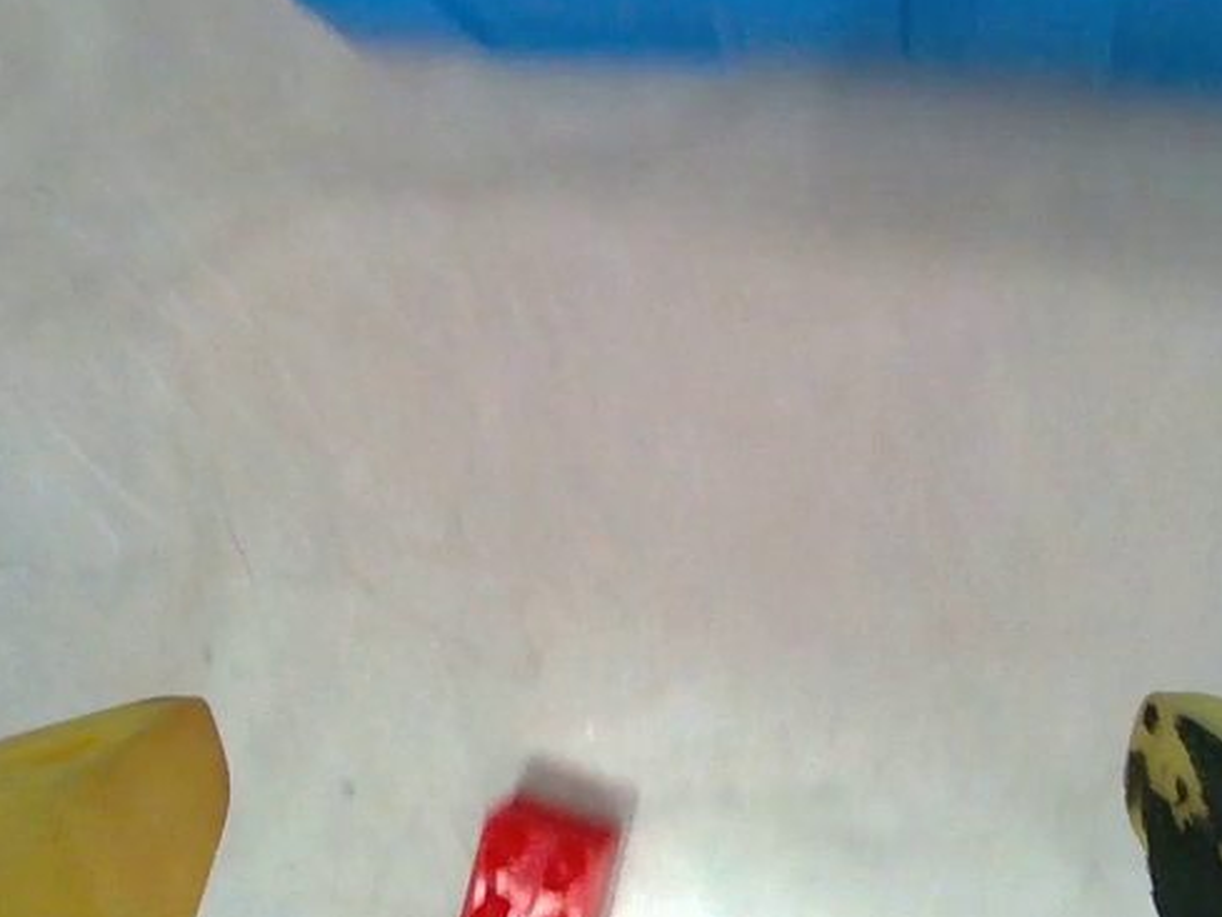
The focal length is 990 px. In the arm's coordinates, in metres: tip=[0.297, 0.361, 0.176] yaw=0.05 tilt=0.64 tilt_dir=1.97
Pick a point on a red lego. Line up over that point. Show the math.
Red lego: pixel (546, 860)
Spot straight below the gripper: (829, 598)
Gap right in the image ≈ -0.069 m
Gap up in the image ≈ -0.063 m
Image right, in the arm's axes = (cos(yaw), sin(yaw)) = (cos(0.05), sin(0.05)) = (0.999, 0.050)
Image up, in the arm's axes = (-sin(yaw), cos(yaw)) = (-0.050, 0.999)
Move = gap right * image right + gap up * image up = -0.069 * (0.999, 0.050) + (-0.063) * (-0.050, 0.999) = (-0.066, -0.066) m
Target = tip + move = (0.297, 0.361) + (-0.066, -0.066) = (0.231, 0.295) m
Length of the move = sqrt((-0.066)^2 + (-0.066)^2) = 0.093 m
Lined up already (within 0.02 m)? 0.093 >= 0.02, so no
